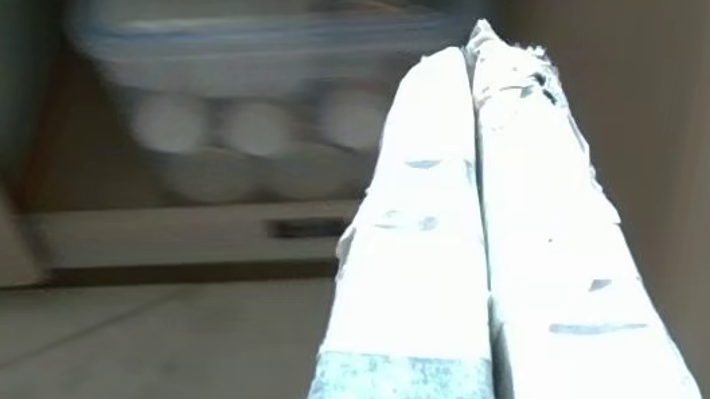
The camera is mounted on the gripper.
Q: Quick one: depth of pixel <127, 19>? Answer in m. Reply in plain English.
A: The z-distance from the camera to pixel <127, 19> is 0.619 m.
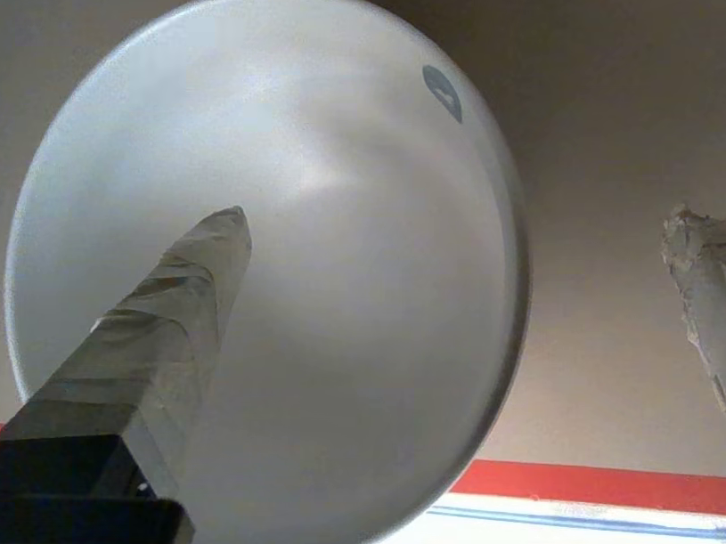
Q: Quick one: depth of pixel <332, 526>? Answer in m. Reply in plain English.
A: The z-distance from the camera to pixel <332, 526> is 0.112 m.
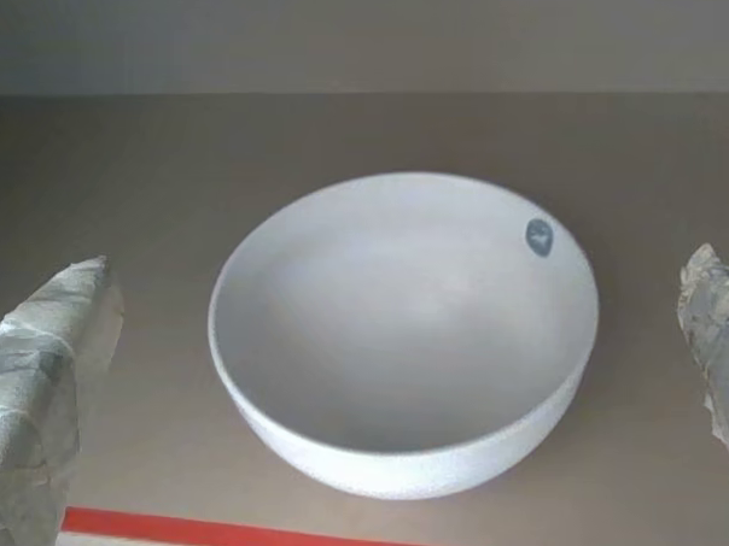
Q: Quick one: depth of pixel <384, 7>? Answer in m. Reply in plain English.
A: The z-distance from the camera to pixel <384, 7> is 0.404 m.
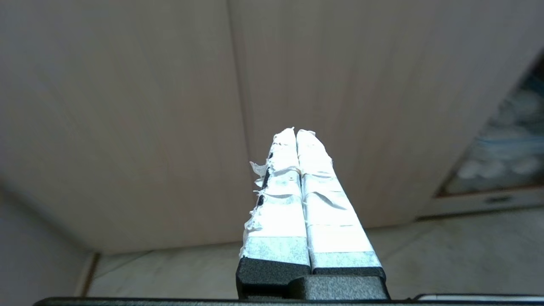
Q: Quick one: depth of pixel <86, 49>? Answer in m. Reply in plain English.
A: The z-distance from the camera to pixel <86, 49> is 0.314 m.
